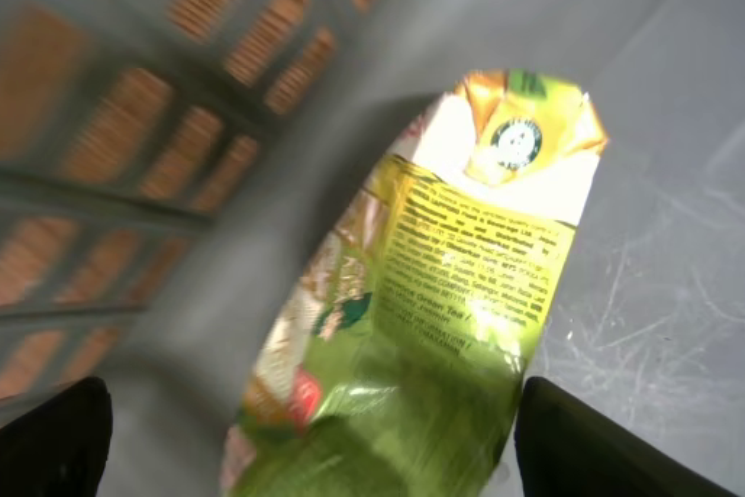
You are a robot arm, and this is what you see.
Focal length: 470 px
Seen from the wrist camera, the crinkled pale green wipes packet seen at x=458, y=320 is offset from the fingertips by 3.2 centimeters to the right.
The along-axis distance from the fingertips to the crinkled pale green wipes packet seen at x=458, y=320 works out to 0.6 centimeters.
